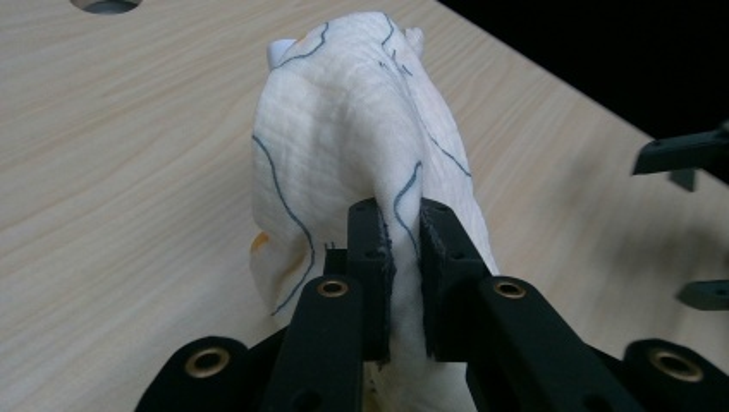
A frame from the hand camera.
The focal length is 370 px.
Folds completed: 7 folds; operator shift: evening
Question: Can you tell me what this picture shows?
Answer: A black robotic gripper is pinching a crumpled white cloth with dark wavy lines above a light wood-grain surface, with parts of another dark device at the right edge.

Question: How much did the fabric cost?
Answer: I can't tell its price from the photo.

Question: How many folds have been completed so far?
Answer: 7 folds have been completed.

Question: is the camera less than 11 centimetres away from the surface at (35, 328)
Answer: No

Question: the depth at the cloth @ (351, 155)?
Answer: 10.5 centimetres

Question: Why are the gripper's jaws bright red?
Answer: They aren't red; they're black.

